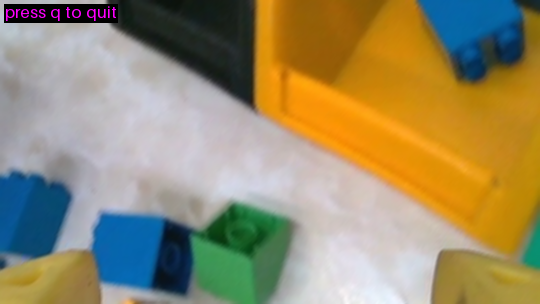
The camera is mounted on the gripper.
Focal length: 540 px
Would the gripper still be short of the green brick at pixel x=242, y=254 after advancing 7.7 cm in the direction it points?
yes

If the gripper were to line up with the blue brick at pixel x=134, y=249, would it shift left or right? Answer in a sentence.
The blue brick at pixel x=134, y=249 is positioned to the gripper's left.

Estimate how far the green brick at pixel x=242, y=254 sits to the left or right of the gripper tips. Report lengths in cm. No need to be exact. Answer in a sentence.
The sideways correction needed to align the end effector with the green brick at pixel x=242, y=254 is 1 cm to the left.

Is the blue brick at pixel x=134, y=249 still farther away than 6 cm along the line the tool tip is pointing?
yes

